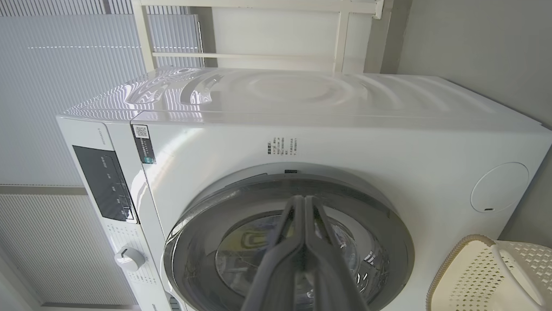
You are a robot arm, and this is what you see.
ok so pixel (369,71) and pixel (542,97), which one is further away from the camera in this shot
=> pixel (369,71)
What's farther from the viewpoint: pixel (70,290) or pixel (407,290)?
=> pixel (70,290)
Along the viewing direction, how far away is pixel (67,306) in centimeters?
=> about 191.5 cm
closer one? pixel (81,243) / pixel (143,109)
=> pixel (143,109)
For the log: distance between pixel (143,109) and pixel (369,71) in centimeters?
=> about 88.9 cm
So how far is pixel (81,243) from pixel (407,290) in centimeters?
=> about 180.4 cm
